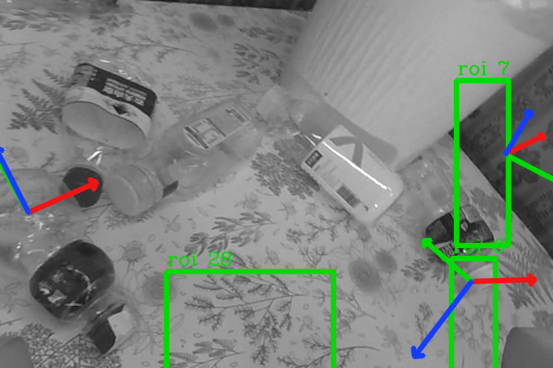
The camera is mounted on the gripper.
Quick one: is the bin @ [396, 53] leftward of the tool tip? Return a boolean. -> false
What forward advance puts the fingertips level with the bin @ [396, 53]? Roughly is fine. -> roughly 409 mm
